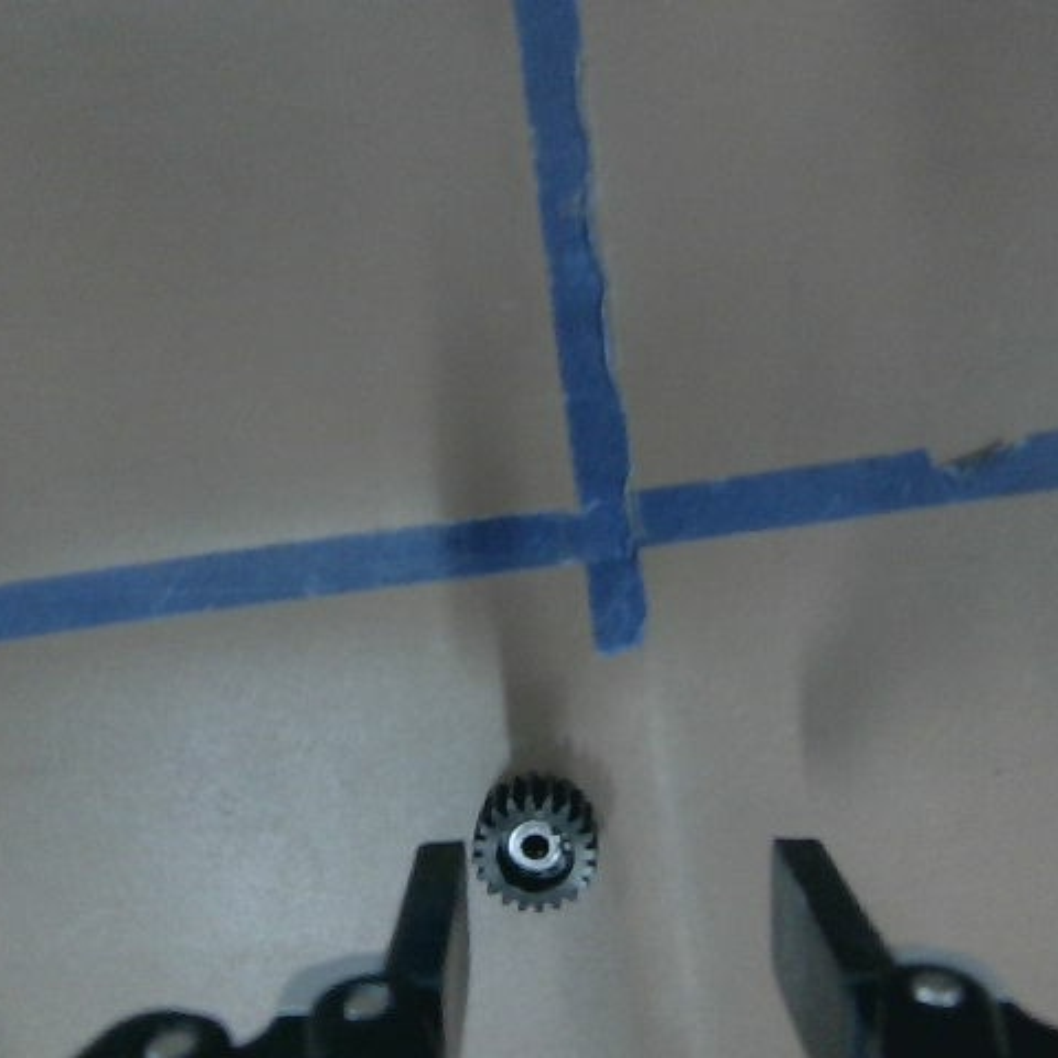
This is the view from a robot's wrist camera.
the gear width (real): 2.1 cm
